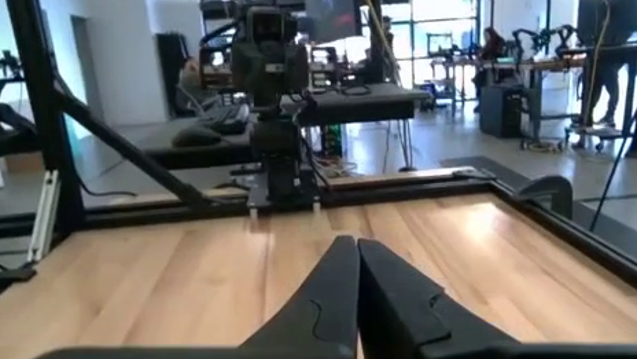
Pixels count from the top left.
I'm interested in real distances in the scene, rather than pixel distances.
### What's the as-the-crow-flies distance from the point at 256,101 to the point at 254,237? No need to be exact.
The straight-line distance between the point at 256,101 and the point at 254,237 is 21 centimeters.

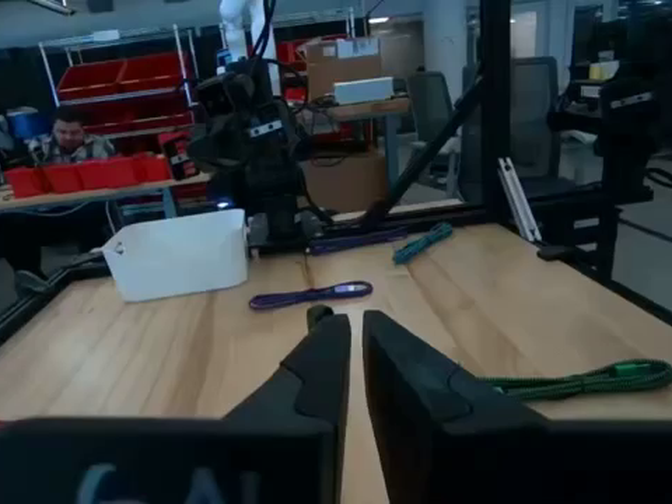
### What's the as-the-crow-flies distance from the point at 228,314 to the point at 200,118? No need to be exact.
The straight-line distance between the point at 228,314 and the point at 200,118 is 25 centimeters.

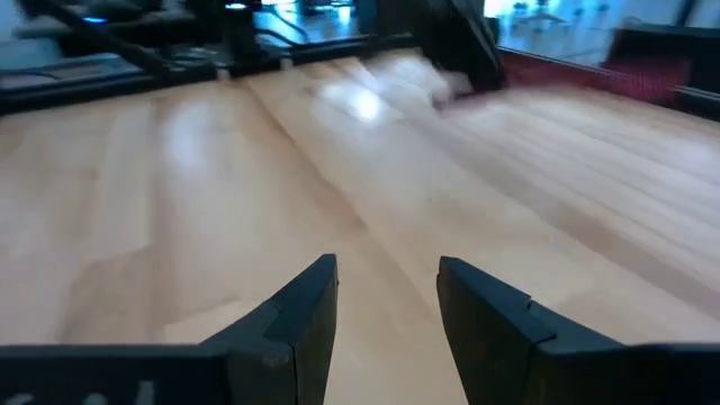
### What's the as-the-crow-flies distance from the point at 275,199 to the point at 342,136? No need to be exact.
The straight-line distance between the point at 275,199 and the point at 342,136 is 13 centimeters.

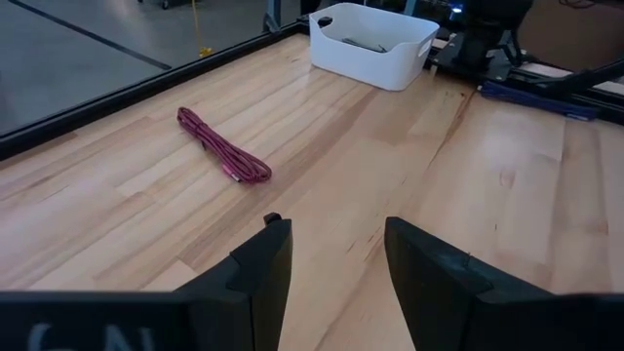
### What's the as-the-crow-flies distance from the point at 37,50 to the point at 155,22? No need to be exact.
The straight-line distance between the point at 37,50 and the point at 155,22 is 102 centimeters.

